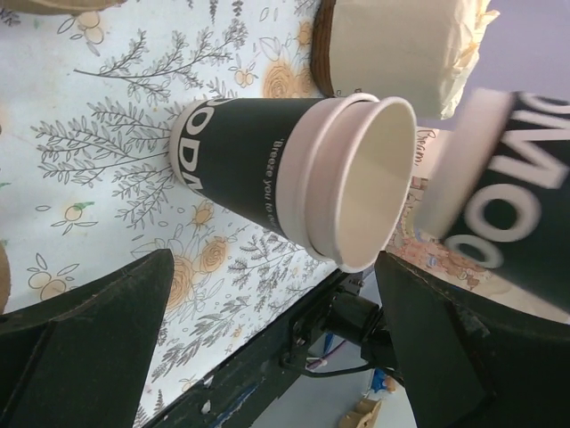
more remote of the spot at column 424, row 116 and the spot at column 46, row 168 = the spot at column 424, row 116
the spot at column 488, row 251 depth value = 12.0 cm
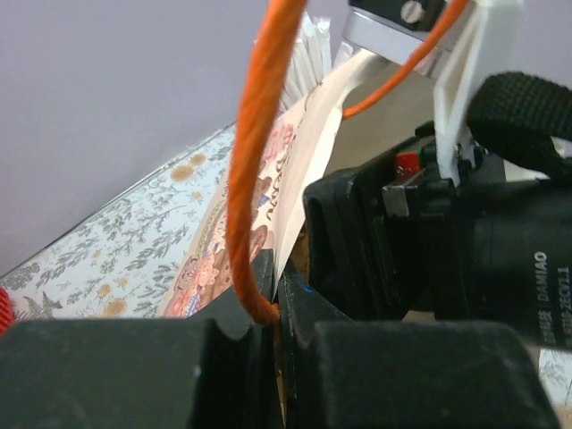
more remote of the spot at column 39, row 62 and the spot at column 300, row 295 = the spot at column 39, row 62
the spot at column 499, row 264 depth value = 9.9 cm
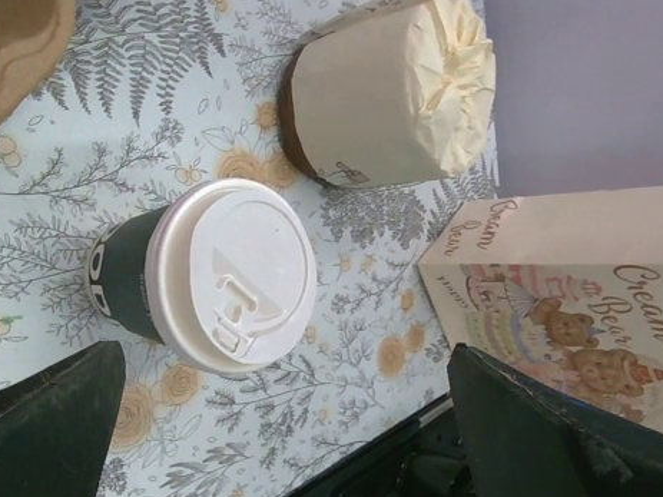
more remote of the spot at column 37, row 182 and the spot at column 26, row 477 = the spot at column 37, row 182
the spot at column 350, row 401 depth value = 47.1 cm
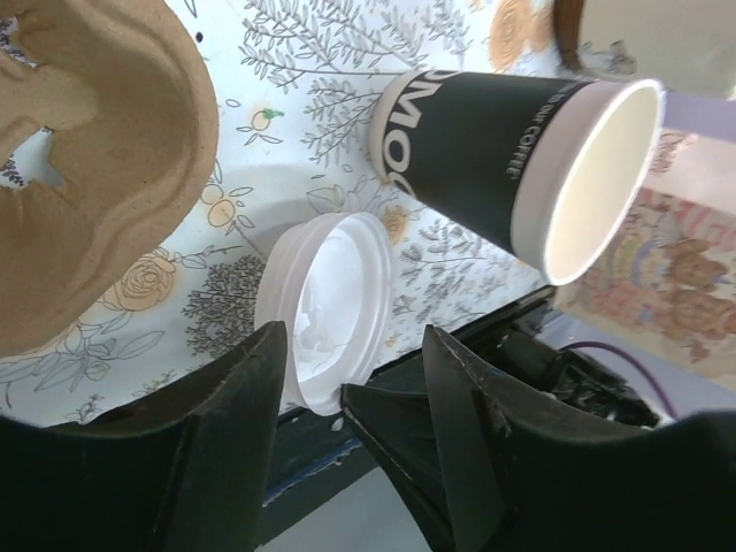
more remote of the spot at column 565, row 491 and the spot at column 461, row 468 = the spot at column 461, row 468
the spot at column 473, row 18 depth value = 24.5 cm
